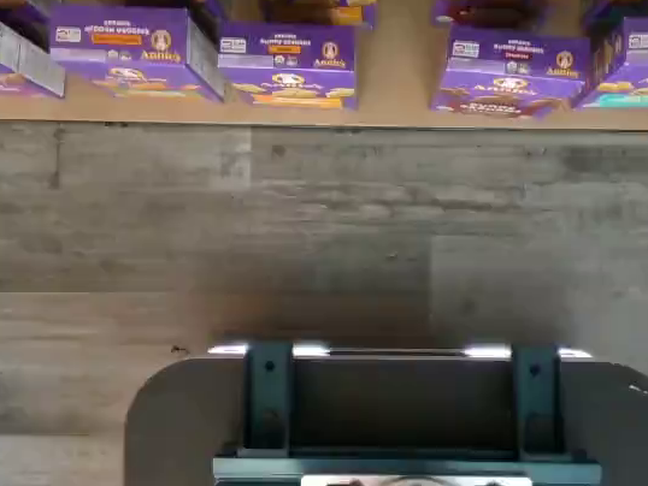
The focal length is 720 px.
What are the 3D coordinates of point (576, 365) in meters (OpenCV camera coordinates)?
(0.224, 0.108, 0.638)

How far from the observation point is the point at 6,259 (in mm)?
1030

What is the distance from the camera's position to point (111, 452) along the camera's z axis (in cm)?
101.9

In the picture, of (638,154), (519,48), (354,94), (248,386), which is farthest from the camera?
(638,154)

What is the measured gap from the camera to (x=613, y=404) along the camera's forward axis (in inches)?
25.08

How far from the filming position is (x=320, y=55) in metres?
0.730

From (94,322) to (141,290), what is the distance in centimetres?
7.9

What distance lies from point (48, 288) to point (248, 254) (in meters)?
0.281

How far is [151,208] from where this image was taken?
101.6 cm

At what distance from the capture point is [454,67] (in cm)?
72.4

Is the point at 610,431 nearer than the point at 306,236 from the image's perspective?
Yes

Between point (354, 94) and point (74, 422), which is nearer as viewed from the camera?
point (354, 94)

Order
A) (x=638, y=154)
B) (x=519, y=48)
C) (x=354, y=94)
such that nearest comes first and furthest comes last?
(x=519, y=48), (x=354, y=94), (x=638, y=154)

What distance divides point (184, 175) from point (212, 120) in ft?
0.341

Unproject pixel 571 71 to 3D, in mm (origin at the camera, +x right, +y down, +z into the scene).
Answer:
(244, -169, 712)

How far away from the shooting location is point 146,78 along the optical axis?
0.812 metres

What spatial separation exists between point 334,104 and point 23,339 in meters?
0.544

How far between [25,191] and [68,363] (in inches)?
9.66

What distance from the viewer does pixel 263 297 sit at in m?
1.005

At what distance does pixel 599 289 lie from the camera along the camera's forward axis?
3.187 ft

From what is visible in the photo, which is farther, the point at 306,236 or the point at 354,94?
the point at 306,236

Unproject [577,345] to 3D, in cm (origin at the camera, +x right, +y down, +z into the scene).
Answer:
(34.3, 13.9, 97.4)

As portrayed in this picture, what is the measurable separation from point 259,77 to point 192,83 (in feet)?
0.318
